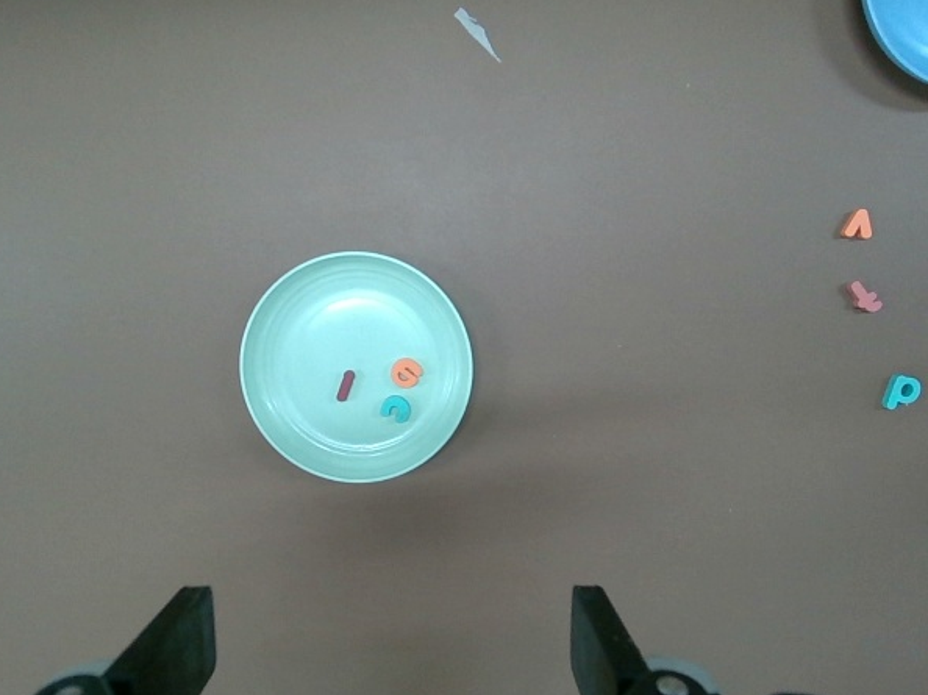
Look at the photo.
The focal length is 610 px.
- Do we move right or left to line up with the green plate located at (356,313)?
- Left.
- How far should I advance the hand so its fingertips are level with the green plate?
- 369 mm.
